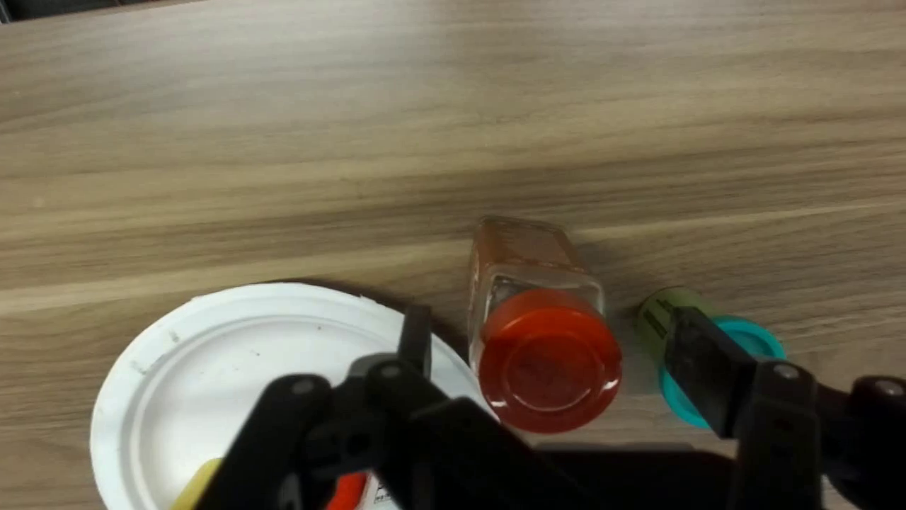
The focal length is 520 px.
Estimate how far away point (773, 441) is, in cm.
8.9
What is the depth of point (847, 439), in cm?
11.2
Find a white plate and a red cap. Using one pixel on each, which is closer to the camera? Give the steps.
White plate: at (253, 333), depth ≈ 26.3 cm
Red cap: at (548, 365), depth ≈ 15.4 cm
Compare the depths: 15.4 < 26.3
Closer: red cap
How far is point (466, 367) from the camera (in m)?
0.25
